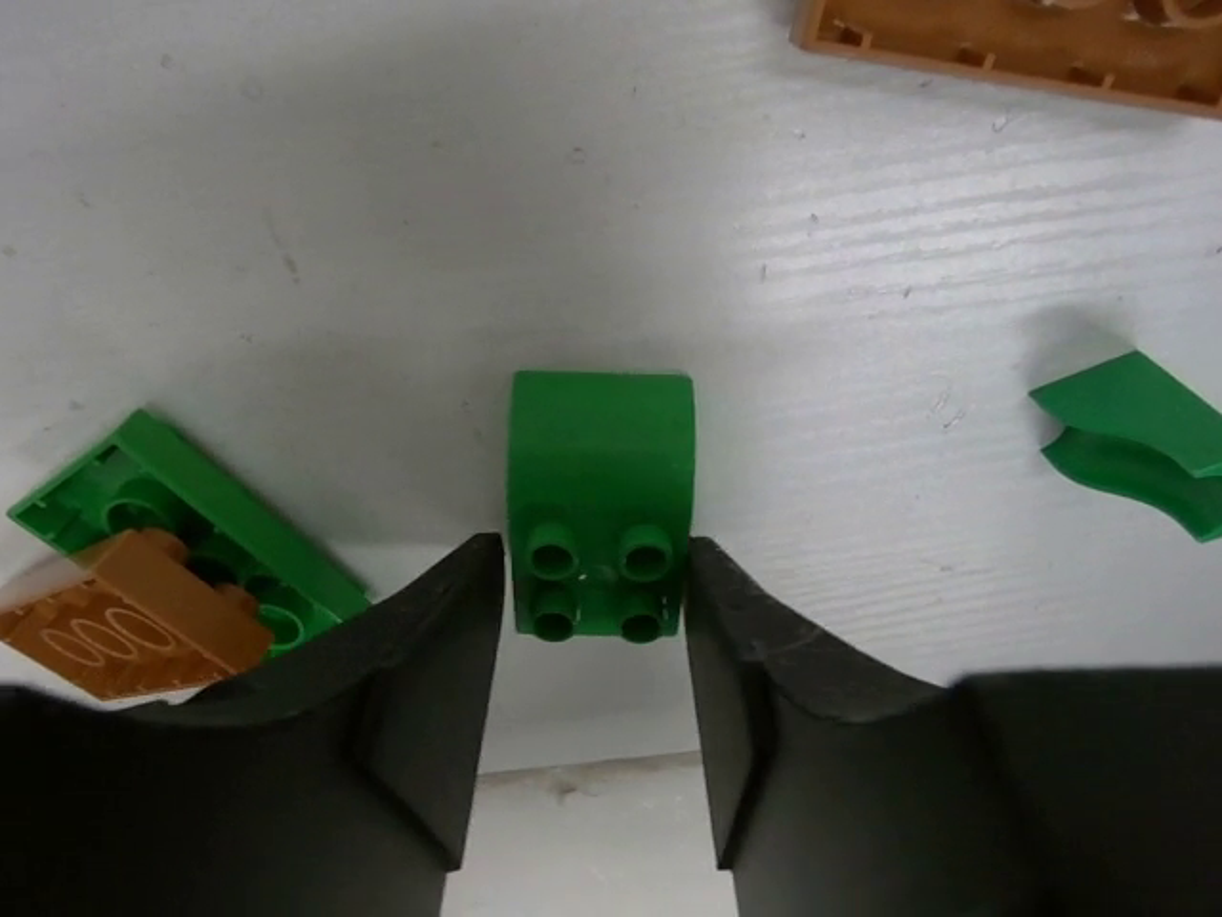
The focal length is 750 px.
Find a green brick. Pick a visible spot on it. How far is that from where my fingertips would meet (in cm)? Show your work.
Where the fingertips would meet: at (587, 550), depth ≈ 14.9 cm
Green brick: at (600, 440), depth ≈ 12.2 cm
Forward = object depth - fingertip depth = 12.2 - 14.9 = -2.7 cm
Right of the fingertips ≈ 0.3 cm
Down from the fingertips ≈ -2.1 cm
Distance = √(forward² + right² + down²) = √((-2.7)² + 0.3² + (-2.1)²) = 3.4 cm
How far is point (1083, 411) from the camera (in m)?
0.127
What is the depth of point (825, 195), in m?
0.115
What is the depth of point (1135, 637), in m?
0.174
